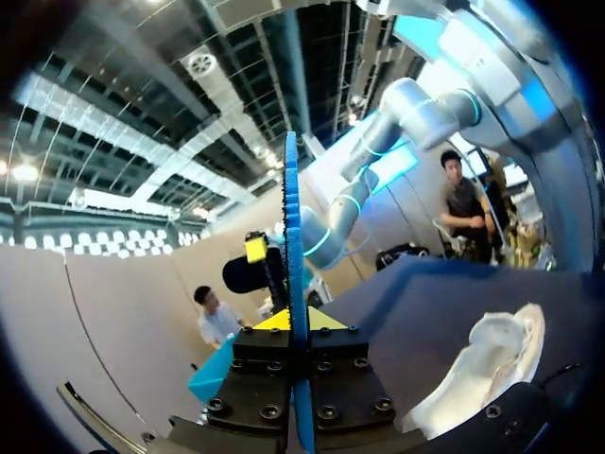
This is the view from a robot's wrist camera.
Is the point at x=337, y=105 nearer the camera than the point at x=286, y=347 is? Format: JSON
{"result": false}
Is the point at x=472, y=249 nearer the camera than the point at x=381, y=349 is? Format: JSON
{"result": false}
Is the point at x=188, y=354 nearer the camera than the point at x=392, y=366 is? Format: JSON
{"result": false}
